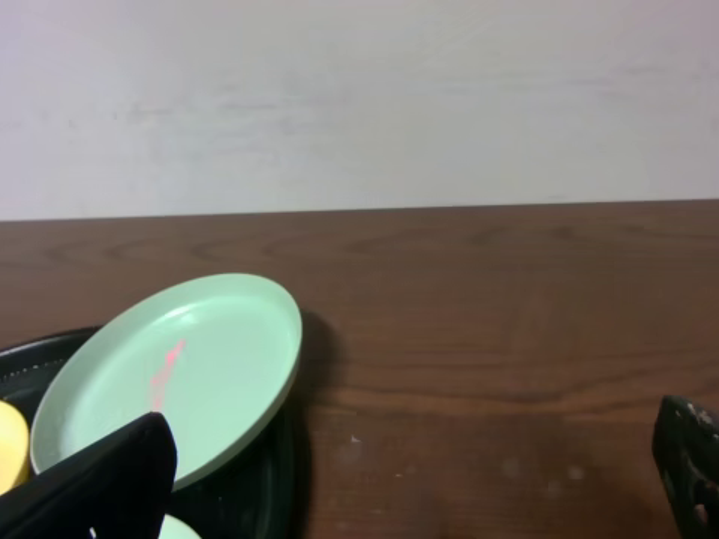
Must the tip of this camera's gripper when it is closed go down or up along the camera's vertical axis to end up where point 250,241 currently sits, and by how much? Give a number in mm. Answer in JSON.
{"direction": "up", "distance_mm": 67}

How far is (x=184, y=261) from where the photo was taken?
0.566 meters

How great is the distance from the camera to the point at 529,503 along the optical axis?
256mm

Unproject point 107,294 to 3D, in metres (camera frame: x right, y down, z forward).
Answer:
(-0.259, 0.026, 0.523)

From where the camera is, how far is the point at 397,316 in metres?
0.422

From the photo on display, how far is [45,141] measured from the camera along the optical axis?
675 mm

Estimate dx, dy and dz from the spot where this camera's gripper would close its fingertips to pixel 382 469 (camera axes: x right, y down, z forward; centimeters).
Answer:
(0.6, 8.5, 19.5)

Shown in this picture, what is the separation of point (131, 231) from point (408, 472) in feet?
1.724

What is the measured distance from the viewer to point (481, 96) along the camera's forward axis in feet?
1.757

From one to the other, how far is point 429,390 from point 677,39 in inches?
17.47

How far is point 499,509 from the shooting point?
0.256m

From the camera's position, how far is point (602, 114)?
1.701 feet

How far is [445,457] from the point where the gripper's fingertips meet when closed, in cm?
21.6

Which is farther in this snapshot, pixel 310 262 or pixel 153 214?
pixel 153 214

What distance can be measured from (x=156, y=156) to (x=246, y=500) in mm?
506

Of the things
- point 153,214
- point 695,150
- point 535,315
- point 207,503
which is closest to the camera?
point 207,503

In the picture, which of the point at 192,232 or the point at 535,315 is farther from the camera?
the point at 192,232

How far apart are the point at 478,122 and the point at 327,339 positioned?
31.5 centimetres

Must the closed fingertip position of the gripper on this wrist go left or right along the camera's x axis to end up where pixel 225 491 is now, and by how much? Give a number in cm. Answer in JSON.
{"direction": "left", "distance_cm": 8.5}

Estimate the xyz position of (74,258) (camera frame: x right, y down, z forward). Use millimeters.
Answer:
(-341, -13, 611)

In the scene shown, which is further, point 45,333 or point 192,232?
point 192,232

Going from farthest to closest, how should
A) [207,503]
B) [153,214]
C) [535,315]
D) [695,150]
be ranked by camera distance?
1. [153,214]
2. [695,150]
3. [535,315]
4. [207,503]

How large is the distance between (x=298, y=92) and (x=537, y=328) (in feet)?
1.257

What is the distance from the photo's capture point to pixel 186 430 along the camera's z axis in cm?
32.1

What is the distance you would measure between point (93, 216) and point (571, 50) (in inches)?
26.11

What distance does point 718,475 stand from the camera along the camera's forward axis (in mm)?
72

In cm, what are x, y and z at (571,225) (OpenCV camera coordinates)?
(23.9, -5.0, 52.7)
